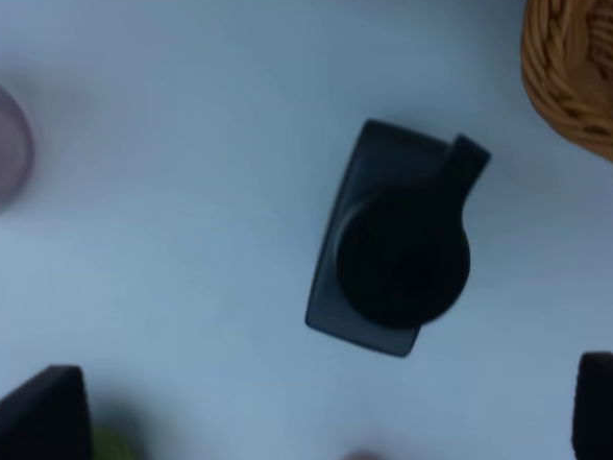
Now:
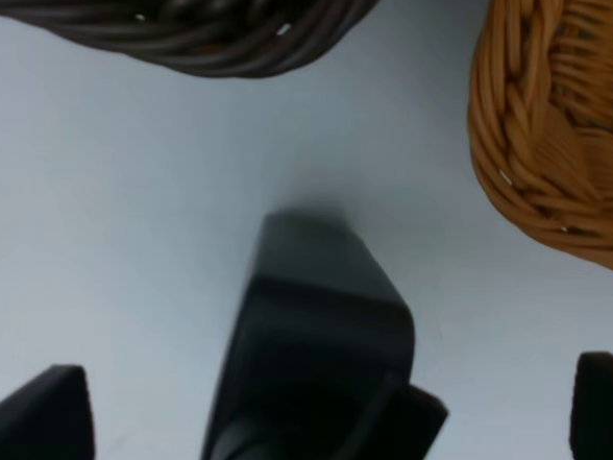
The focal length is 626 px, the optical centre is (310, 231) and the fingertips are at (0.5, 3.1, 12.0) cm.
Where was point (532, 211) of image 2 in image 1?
[562, 112]
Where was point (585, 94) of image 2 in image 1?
out of view
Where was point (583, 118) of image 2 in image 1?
[612, 72]
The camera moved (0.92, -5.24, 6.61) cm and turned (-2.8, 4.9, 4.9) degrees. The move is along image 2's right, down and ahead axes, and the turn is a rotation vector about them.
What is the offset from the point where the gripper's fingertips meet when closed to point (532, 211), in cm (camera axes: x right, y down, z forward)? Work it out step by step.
In image 1: (562, 112)
Lens distortion: small
Without the rotation = (562, 112) rotated by (2.8, -4.9, -4.9) degrees = (492, 65)
Shift in y = 65 - 211 = -146 px
Pixels from centre = 65 - 231 = -166 px
Depth = (focal length * move down - pixels from centre * move ahead) / shift = (626 * (-5.24) - (-166) * 6.61) / (-146) = (-3280.24 - (-1097.26)) / (-146) = -2182.98 / (-146) = 15.0 cm
Right of the camera = (x - centre x) * depth / focal length = (532 - 310) * 15.0 / 626 = 5.3 cm
Down from the camera = (y - centre y) * depth / focal length = (211 - 231) * 15.0 / 626 = -0.5 cm
From the fingertips = (right, down, depth) - fingertips = (5.3, -0.5, 15.0) - (0.5, 3.1, 12.0) = (4.8, -3.6, 3.0) cm
If I closed now, would that point be between the fingertips? no
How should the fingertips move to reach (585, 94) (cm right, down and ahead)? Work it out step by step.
In image 1: out of view, so can't triangulate
Depth: about 19.4 cm
Right of the camera = (x - centre x) * depth / focal length = (585 - 310) * 19.4 / 626 = 8.5 cm
Down from the camera = (y - centre y) * depth / focal length = (94 - 231) * 19.4 / 626 = -4.2 cm
From the fingertips = (right, down, depth) - fingertips = (8.5, -4.2, 19.4) - (0.5, 3.1, 12.0) = (8.0, -7.3, 7.4) cm
If I closed now, would that point be between the fingertips? no
